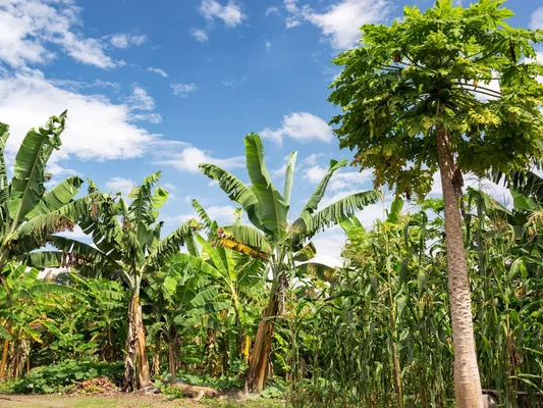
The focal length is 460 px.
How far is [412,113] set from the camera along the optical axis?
488 centimetres

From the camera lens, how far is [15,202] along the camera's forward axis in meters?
10.9

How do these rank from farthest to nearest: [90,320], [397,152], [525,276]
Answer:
[90,320], [397,152], [525,276]

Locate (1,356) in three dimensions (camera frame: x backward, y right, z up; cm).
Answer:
(-1738, -1013, -572)

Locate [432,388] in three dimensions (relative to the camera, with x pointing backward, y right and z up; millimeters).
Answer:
(-4404, 1530, -1748)

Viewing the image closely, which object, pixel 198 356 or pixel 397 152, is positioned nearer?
pixel 397 152

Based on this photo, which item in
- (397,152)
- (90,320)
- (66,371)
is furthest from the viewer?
(90,320)

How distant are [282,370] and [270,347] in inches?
97.3

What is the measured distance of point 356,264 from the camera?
17.7ft

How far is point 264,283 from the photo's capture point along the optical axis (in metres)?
14.3

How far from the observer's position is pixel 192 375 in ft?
45.0

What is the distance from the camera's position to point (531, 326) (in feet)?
14.8

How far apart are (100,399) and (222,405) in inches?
137

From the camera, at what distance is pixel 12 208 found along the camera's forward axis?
1095 centimetres

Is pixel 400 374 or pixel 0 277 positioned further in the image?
pixel 0 277

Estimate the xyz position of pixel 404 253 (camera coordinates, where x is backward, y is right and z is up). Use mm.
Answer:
(-5720, 1648, -610)

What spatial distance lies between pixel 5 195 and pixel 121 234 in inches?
115

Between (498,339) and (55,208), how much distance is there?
35.3 feet

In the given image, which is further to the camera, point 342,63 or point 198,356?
point 198,356

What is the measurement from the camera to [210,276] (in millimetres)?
13607

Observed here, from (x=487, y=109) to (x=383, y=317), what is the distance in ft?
7.63

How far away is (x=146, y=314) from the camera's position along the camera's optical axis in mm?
14800

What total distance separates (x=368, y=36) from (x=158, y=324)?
11.1 m
